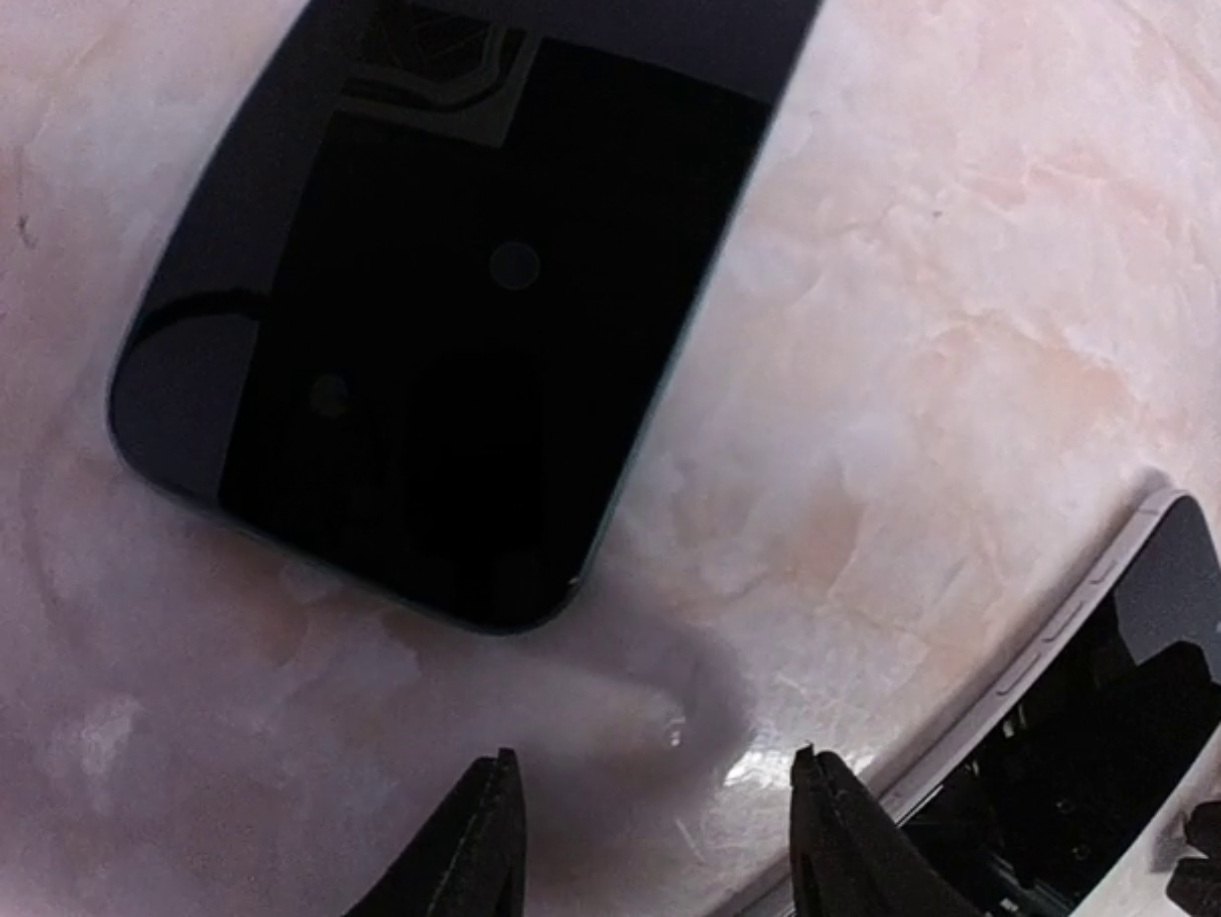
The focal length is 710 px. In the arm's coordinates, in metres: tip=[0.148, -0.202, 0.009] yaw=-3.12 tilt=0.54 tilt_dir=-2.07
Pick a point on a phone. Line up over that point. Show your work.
Phone: pixel (428, 287)
Spot straight below the gripper: (640, 764)
Offset right in the image ≈ -0.028 m
Offset up in the image ≈ 0.071 m
Image right, in the arm's axes = (cos(yaw), sin(yaw)) = (cos(-3.12), sin(-3.12)) = (-1.000, -0.022)
Image up, in the arm's axes = (-sin(yaw), cos(yaw)) = (0.022, -1.000)
Move = offset right · image right + offset up · image up = -0.028 · (-1.000, -0.022) + 0.071 · (0.022, -1.000) = (0.030, -0.070) m
Target = tip + move = (0.148, -0.202) + (0.030, -0.070) = (0.178, -0.272) m
Distance to move = √(0.030² + (-0.070)²) = 0.076 m
Lined up before the move (within 0.02 m)? 0.076 ≥ 0.02, so no
